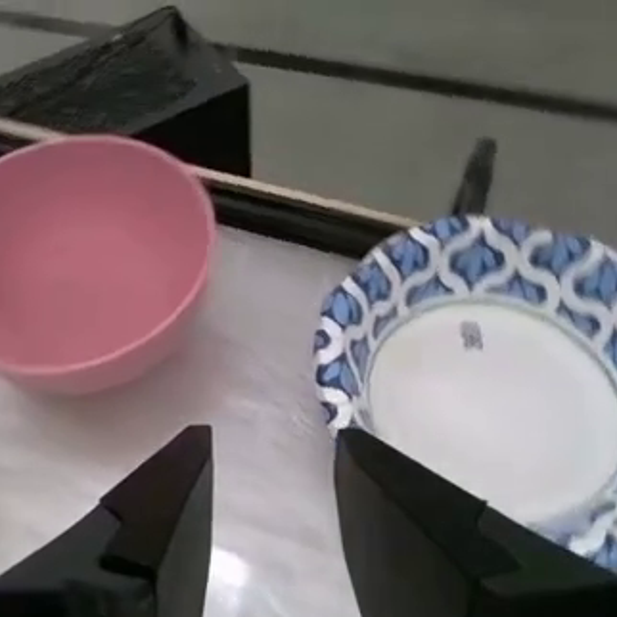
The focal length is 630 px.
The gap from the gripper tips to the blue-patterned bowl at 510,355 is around 259 millimetres.
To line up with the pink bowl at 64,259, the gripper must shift left.
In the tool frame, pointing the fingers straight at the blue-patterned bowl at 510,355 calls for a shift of 142 millimetres to the right and 58 millimetres down.
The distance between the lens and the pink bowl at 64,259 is 373 millimetres.
